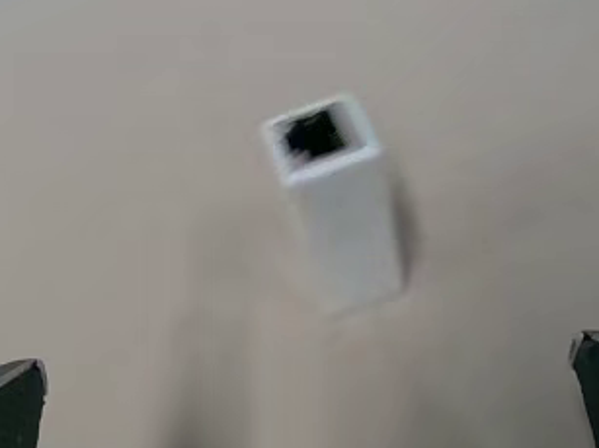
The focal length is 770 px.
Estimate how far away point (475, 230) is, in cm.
14.6
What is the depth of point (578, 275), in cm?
13.1
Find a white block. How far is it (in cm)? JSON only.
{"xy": [326, 152], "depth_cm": 13.9}
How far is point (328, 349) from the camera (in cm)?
13.9
